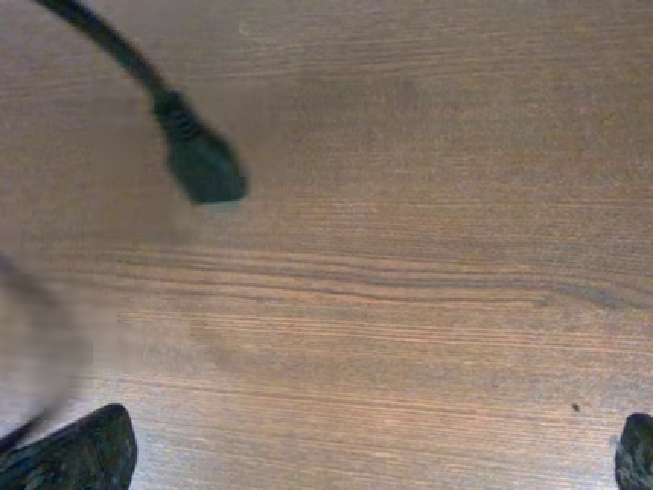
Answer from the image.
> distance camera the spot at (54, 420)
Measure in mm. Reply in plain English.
The scene depth at the spot at (54, 420) is 399mm.
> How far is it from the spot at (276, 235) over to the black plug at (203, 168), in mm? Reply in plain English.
In the real scene, the spot at (276, 235) and the black plug at (203, 168) are separated by 85mm, point to point.
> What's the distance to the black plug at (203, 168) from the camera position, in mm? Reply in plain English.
The depth of the black plug at (203, 168) is 406mm.
